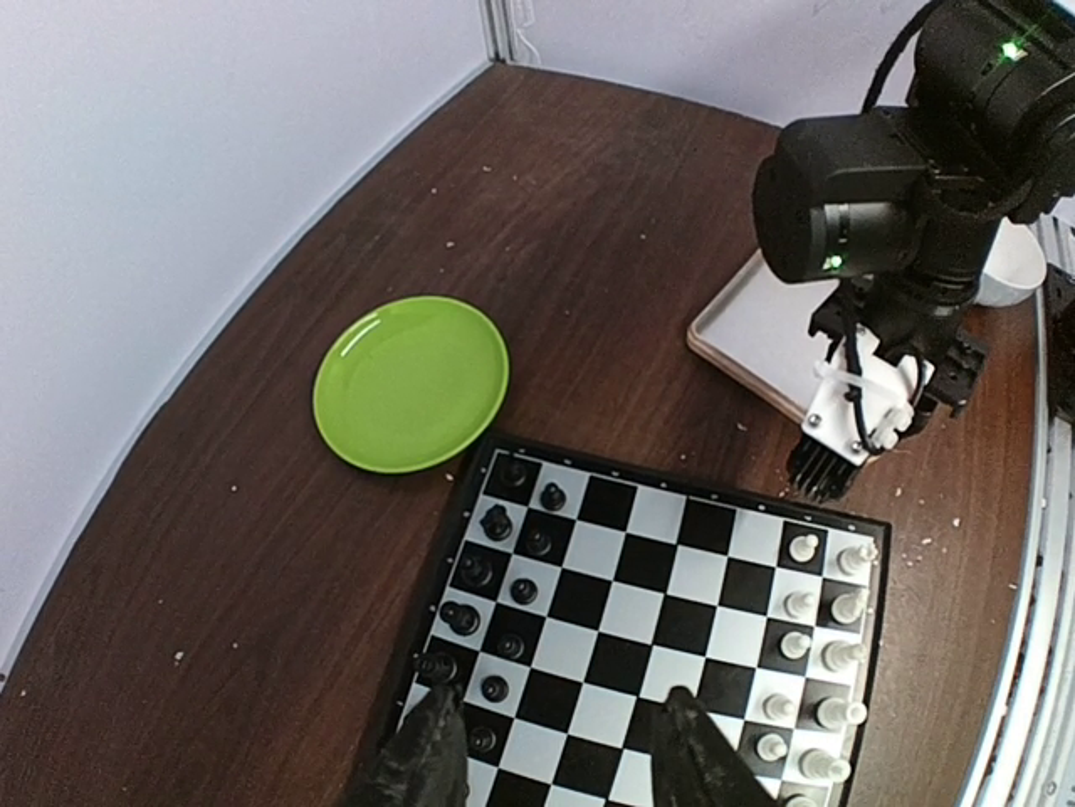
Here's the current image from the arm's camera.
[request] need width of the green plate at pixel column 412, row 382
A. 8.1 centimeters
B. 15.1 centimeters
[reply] B
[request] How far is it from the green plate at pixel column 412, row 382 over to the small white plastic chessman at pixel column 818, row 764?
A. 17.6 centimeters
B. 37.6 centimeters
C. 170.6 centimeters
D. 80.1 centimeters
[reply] B
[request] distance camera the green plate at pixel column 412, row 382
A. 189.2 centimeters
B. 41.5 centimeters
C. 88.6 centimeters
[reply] B
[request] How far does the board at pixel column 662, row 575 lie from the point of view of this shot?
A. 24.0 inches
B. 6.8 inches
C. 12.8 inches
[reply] C
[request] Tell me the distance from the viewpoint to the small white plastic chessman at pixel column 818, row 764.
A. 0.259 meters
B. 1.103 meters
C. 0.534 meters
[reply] A
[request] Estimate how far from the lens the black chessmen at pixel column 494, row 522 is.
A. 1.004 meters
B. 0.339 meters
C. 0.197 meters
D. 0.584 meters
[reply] B
